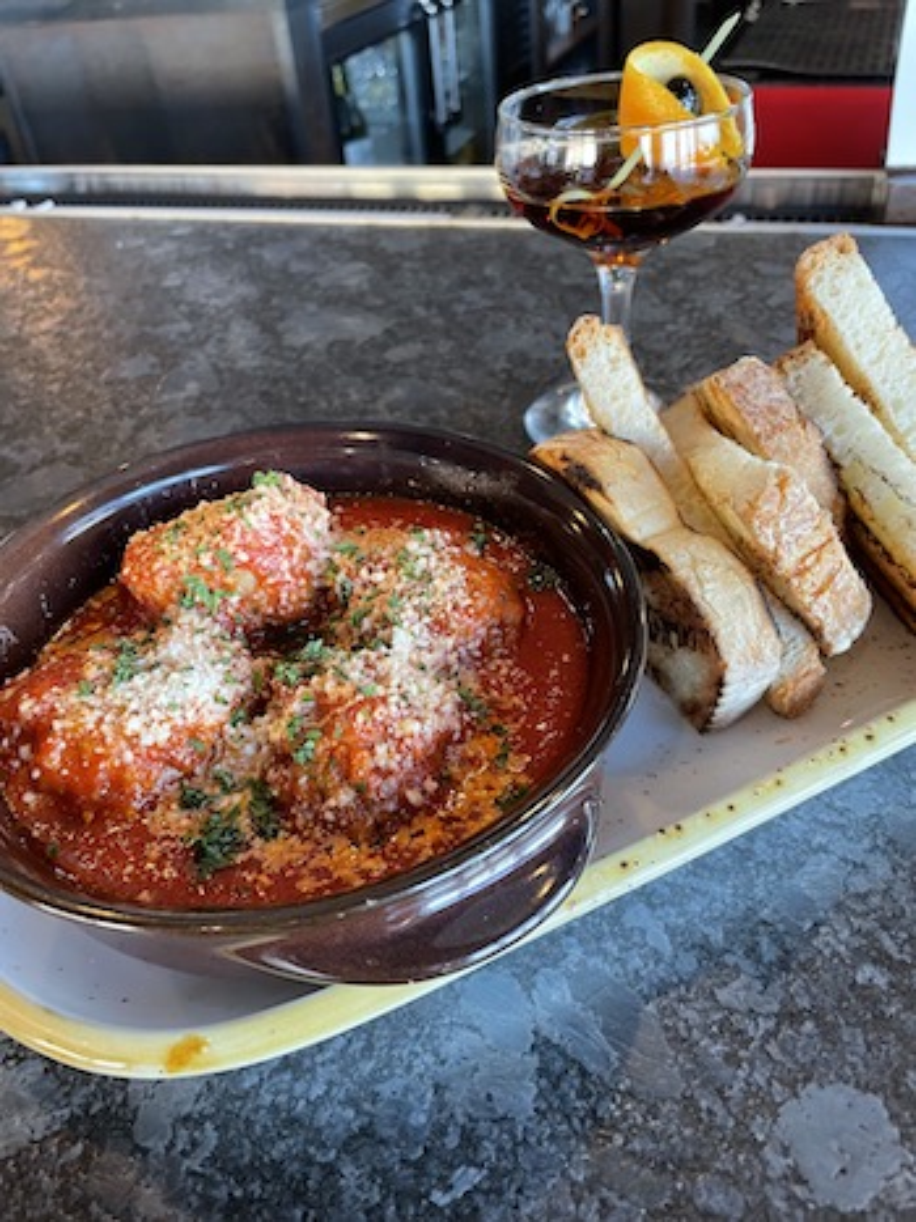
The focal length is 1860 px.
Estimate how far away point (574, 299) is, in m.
0.80
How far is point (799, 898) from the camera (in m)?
0.51
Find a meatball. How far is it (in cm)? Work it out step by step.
Position in the image: (236, 556)
Opposite edges: (124, 582), (328, 532)
Size in the image = √((328 - 124)² + (582 - 532)²) = 210 px
True size ≈ 6.1 cm
Depth = focal length · true size / size in the image = 1860 · 6.1 / 210 = 54.0 cm
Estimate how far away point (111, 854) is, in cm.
48.8
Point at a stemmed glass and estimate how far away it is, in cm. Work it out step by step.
Position in the image: (613, 189)
Opposite edges: (527, 430), (721, 74)
Size in the image = √((721 - 527)² + (430 - 74)²) = 405 px
True size ≈ 13.8 cm
Depth = focal length · true size / size in the image = 1860 · 13.8 / 405 = 63.4 cm
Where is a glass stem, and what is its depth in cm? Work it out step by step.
Position in the image: (616, 294)
Opposite edges: (613, 265), (629, 341)
Size in the image = √((629 - 613)² + (341 - 265)²) = 78 px
True size ≈ 2.9 cm
Depth = focal length · true size / size in the image = 1860 · 2.9 / 78 = 69.2 cm
